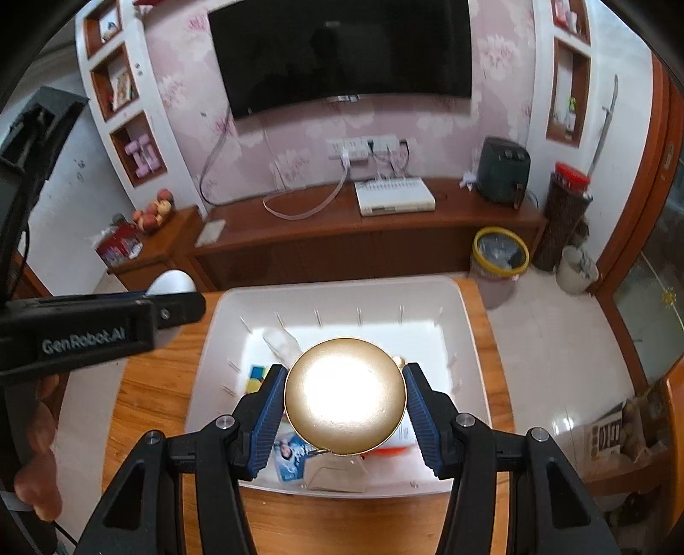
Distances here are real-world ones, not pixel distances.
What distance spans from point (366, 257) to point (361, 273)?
10.7cm

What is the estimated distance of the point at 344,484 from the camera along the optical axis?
7.86 inches

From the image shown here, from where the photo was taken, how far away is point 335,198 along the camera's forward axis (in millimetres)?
1165

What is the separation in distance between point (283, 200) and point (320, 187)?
20.3cm

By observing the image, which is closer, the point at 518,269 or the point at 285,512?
the point at 285,512

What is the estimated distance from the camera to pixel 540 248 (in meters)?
1.141

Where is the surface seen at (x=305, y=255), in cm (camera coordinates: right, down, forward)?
(-17.9, -20.8, 115.4)

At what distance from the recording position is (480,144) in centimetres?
105.4

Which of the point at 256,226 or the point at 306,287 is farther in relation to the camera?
the point at 256,226

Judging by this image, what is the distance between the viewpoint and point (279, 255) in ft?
3.775

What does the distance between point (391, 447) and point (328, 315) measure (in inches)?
7.96

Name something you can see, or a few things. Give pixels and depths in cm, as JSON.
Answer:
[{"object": "round gold compact", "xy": [345, 395], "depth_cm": 10.3}]

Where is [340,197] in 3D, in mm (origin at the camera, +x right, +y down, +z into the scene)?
(-28, -487, 1167)

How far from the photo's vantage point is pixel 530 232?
1013mm

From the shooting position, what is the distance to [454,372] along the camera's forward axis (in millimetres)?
305

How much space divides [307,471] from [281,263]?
1069 mm

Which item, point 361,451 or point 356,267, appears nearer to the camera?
point 361,451

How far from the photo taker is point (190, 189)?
3.676 feet
